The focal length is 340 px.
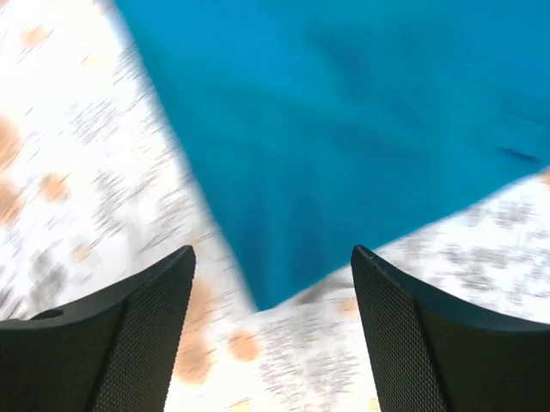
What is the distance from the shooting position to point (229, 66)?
0.755ft

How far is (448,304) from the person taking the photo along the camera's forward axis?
84 mm

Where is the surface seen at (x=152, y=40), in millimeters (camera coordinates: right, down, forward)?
(-84, -115, 228)

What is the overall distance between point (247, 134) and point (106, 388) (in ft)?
0.607

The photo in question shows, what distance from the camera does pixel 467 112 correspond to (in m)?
0.243

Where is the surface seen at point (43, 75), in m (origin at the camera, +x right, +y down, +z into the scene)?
(-0.156, -0.091, 0.225)

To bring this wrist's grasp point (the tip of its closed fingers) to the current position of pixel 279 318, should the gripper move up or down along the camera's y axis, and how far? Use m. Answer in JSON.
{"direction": "down", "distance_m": 0.059}

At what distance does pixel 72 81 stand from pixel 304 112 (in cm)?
15.9

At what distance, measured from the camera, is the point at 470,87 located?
0.243m

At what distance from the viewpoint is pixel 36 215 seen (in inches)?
8.93

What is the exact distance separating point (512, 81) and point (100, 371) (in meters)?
0.304

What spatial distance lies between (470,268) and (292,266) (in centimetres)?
13.5

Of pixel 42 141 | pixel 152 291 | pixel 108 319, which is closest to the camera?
pixel 108 319

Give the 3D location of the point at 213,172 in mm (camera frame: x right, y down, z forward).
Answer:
(-43, -26, 234)

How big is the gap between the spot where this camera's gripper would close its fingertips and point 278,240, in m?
0.088

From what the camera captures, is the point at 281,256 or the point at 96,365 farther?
the point at 281,256

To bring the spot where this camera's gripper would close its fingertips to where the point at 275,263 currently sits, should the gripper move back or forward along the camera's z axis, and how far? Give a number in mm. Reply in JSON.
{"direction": "forward", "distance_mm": 88}

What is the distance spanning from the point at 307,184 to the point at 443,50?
0.138 meters

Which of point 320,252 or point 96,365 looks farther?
point 320,252

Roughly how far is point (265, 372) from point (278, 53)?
225 millimetres

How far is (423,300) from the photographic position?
0.086 m

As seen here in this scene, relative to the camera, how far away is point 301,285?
0.240m

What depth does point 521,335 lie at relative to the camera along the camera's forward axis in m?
0.047

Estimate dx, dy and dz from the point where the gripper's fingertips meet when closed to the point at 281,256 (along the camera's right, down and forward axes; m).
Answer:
(0.006, 0.013, 0.088)

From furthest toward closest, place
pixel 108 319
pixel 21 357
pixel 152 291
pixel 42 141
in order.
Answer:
pixel 42 141 > pixel 152 291 > pixel 108 319 > pixel 21 357

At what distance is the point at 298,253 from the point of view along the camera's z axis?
238 millimetres
